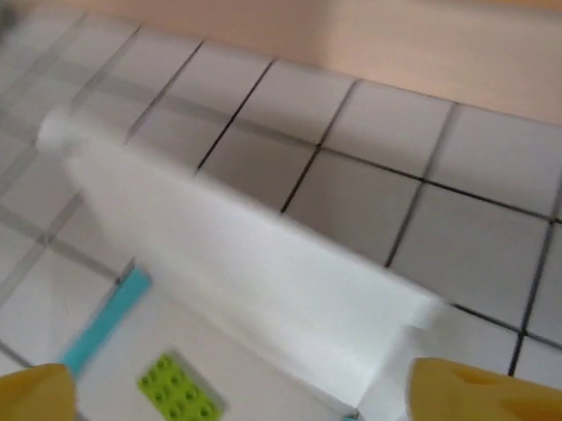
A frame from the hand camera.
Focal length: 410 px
**Would pushing the teal strip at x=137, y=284 toward the gripper mean moving it leftward in the camera's view?**
no

**On which side should I place a label so it sits over the teal strip, right or left?**
left

**If the small yellow-green studded plate at x=180, y=399 were slid sideways to the nearer side edge of the photo, which edge would it reach, left or right?**
left

